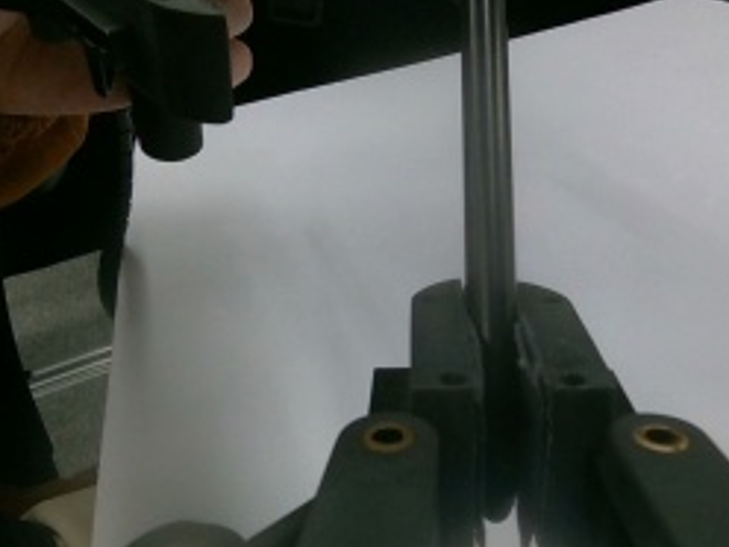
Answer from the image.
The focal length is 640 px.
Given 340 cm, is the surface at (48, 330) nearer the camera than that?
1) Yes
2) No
1
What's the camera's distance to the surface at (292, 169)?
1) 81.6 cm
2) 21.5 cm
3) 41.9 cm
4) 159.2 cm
3
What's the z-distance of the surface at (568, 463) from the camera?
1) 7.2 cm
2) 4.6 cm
1
